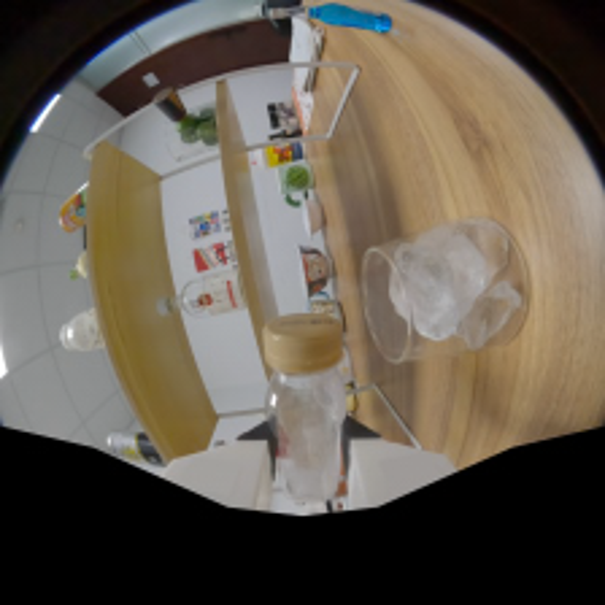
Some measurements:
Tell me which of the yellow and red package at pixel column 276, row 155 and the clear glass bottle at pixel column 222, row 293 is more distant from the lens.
yellow and red package

